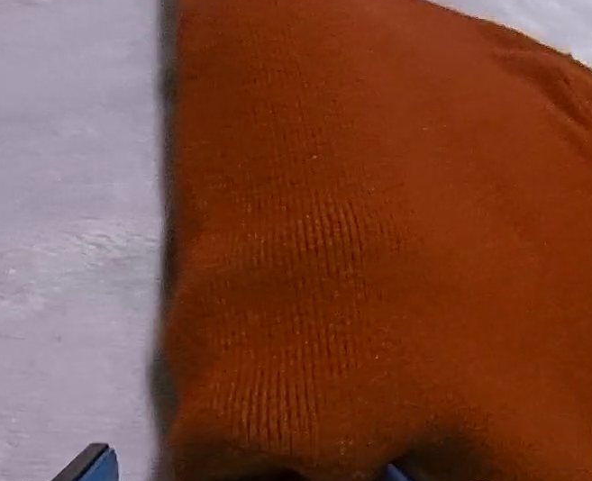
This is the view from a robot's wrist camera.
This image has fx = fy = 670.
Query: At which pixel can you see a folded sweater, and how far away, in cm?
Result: [382, 240], 15 cm
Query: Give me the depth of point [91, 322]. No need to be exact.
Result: About 18 cm.
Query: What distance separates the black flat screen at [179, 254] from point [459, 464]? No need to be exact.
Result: The camera can't see the black flat screen from here.
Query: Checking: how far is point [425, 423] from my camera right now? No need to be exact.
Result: About 13 cm.
